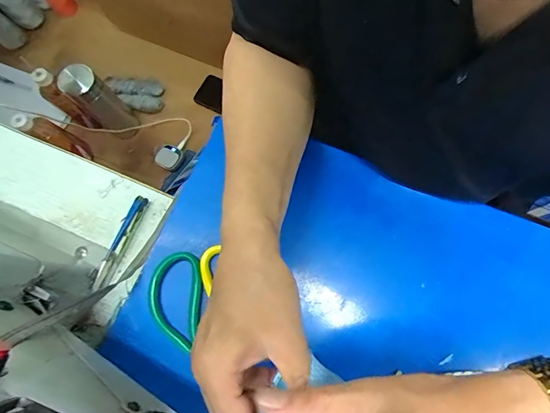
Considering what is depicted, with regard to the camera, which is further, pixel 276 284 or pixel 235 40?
pixel 235 40

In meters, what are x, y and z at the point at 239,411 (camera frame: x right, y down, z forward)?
(-0.022, 0.129, 0.227)

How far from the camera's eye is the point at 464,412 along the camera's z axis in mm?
166

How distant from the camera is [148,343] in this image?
0.37m

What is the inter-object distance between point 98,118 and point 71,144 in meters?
0.12

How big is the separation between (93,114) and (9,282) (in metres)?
0.68

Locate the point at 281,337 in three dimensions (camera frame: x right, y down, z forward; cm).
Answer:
(0.5, 8.2, 22.1)

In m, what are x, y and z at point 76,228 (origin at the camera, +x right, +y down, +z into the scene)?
(-0.226, 0.026, 0.433)

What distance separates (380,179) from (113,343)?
334 millimetres

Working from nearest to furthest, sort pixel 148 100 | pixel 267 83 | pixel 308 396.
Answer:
pixel 308 396 → pixel 267 83 → pixel 148 100

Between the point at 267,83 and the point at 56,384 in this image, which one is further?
the point at 267,83

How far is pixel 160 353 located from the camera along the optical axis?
14.51 inches

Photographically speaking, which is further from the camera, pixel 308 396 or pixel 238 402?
pixel 238 402

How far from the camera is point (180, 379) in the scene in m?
0.36

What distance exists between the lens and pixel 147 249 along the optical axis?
40.2cm

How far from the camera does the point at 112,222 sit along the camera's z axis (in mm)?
439

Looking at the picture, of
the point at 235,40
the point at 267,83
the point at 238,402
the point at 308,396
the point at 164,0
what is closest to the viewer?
the point at 308,396

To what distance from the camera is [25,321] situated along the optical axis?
0.27 meters

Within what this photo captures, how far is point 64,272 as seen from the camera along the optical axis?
346mm

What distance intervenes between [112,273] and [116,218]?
0.216ft

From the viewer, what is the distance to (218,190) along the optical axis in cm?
41.4

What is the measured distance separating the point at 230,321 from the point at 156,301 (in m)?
0.17

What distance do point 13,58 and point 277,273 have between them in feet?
3.64
